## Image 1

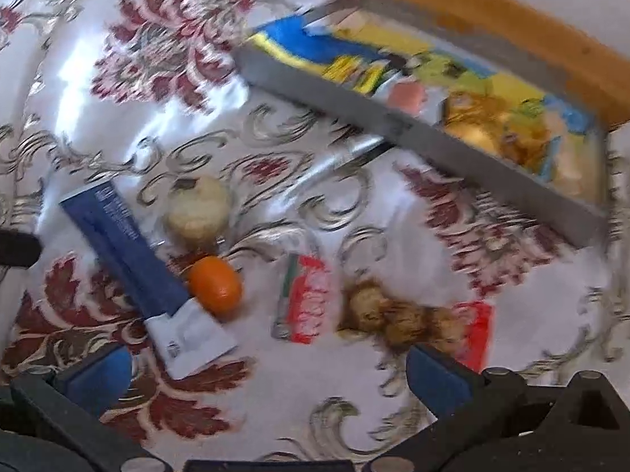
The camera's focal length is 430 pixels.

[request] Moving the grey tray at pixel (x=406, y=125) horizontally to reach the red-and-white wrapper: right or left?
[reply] Left
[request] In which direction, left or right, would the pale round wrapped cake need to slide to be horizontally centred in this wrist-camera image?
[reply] Right
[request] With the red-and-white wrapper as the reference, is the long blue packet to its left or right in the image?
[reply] Left
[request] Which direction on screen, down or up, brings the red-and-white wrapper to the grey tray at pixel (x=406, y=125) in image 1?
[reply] Up
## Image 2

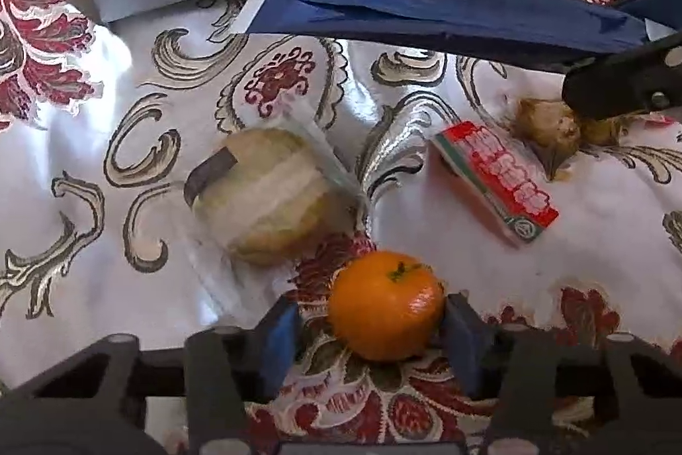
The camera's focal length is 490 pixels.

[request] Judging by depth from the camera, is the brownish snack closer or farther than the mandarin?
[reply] Farther
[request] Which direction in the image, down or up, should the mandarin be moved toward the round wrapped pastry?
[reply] Up
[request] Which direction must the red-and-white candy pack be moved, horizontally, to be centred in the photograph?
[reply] Left
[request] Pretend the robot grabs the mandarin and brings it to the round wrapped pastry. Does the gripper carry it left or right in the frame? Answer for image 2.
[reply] Left
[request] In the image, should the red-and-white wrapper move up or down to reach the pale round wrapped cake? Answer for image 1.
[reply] Up
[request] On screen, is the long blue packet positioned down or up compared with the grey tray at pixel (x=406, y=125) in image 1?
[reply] Down
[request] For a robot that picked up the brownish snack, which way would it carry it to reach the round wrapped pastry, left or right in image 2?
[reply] Left
